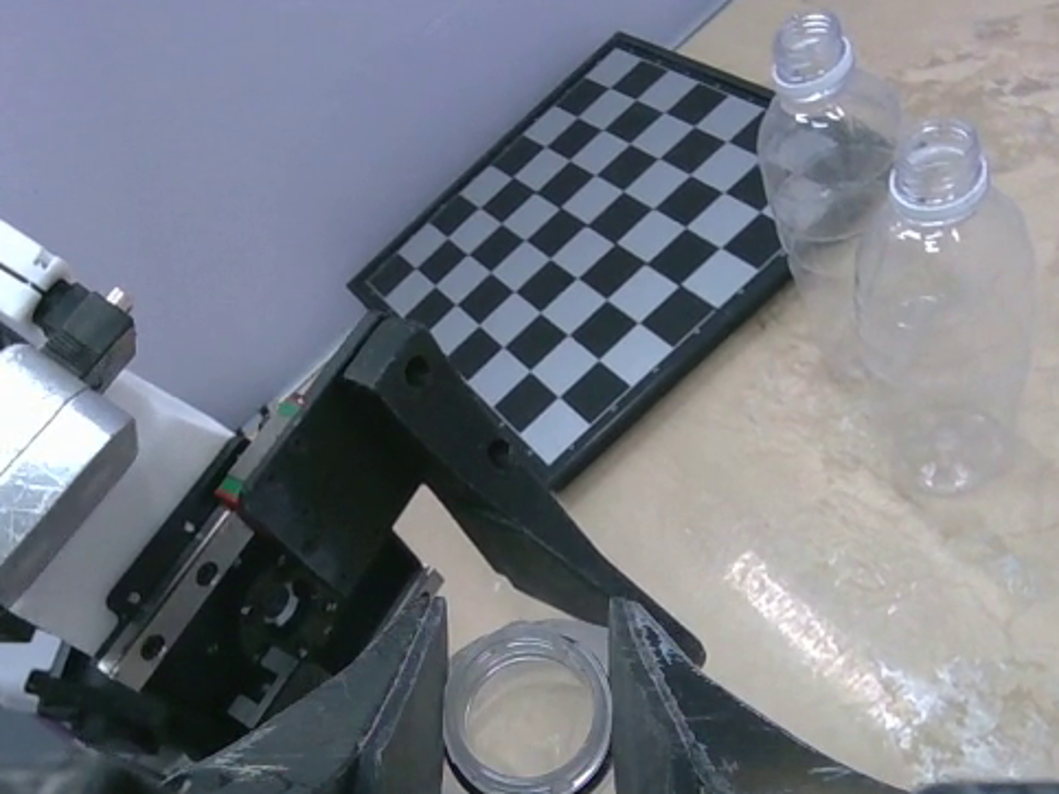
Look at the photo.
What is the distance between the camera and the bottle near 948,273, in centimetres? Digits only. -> 31.1
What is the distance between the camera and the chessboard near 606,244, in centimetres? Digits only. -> 60.8
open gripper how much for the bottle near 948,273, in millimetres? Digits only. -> 66
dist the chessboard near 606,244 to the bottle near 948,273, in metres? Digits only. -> 0.330
